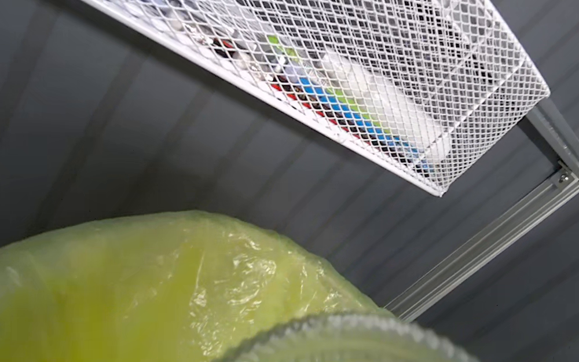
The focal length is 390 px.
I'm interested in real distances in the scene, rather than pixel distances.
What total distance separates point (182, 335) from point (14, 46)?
221 mm

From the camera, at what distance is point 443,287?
687 millimetres

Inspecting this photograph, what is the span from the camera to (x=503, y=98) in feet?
0.764

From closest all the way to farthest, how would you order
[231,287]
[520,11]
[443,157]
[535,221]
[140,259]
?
[140,259] → [231,287] → [443,157] → [520,11] → [535,221]

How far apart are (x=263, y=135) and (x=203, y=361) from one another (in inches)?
8.55

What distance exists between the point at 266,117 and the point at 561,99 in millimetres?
374

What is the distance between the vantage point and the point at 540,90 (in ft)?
0.781

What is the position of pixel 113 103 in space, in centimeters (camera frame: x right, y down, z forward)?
(-13.7, -5.9, 33.3)

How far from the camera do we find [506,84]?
0.741 feet

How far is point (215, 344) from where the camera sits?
0.217 metres

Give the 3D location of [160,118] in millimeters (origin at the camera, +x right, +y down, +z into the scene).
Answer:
(-107, -51, 350)

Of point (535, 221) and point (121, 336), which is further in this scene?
point (535, 221)

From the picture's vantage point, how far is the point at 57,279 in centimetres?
15.2

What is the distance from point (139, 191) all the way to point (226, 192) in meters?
0.082

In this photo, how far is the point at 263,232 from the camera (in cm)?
23.0

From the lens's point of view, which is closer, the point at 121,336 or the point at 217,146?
the point at 121,336

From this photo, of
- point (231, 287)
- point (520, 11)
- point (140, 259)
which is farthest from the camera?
point (520, 11)

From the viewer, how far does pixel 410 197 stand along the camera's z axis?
1.701 ft

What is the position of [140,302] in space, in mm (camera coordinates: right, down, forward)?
(-65, 51, 188)

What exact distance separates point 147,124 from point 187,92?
0.148 feet

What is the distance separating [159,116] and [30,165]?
0.111 meters

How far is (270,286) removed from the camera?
0.757ft

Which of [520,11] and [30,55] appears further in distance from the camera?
[520,11]
